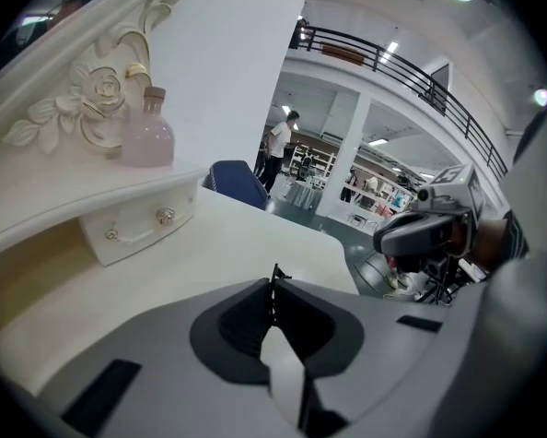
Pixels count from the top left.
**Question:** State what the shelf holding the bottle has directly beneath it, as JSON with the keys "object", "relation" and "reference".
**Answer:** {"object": "small white drawer", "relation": "under", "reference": "shelf"}

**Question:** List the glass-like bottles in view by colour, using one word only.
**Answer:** Pink

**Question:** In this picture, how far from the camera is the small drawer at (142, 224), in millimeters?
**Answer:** 126

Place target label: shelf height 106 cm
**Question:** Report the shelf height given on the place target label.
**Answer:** The label gives a shelf height of 106 cm.

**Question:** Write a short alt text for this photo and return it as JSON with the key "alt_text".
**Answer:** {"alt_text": "Wrist-camera view of a gripper in front of a white carved vanity with a pink bottle on its shelf, in a large room with a balcony."}

